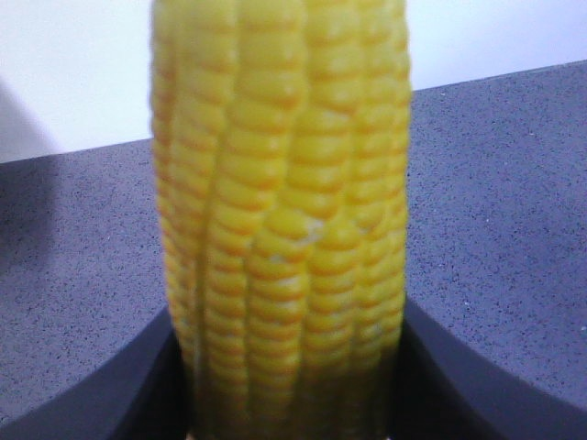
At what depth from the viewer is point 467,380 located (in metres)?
0.075

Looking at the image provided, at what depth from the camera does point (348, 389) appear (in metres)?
0.092

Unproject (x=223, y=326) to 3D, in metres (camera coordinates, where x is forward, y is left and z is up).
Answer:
(0.087, 0.011, -0.024)

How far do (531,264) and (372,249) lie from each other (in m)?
0.394

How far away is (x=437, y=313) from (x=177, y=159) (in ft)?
1.239

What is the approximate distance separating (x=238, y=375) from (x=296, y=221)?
0.035 metres

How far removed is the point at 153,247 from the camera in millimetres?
477

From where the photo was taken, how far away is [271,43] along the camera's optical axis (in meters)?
0.069

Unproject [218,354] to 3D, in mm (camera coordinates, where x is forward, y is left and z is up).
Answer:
(90, 12, -30)

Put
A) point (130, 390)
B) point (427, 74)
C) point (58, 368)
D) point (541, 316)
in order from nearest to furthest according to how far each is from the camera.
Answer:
1. point (130, 390)
2. point (541, 316)
3. point (58, 368)
4. point (427, 74)

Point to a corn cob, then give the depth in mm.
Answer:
[283, 211], 78 mm

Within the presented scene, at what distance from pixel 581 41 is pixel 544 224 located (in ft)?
0.692

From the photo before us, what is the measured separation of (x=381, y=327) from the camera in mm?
91

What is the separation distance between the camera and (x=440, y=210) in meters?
0.449

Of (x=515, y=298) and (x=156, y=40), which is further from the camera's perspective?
(x=515, y=298)

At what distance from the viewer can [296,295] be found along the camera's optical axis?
0.082m

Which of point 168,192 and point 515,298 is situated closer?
point 168,192

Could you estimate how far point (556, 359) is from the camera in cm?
37.8
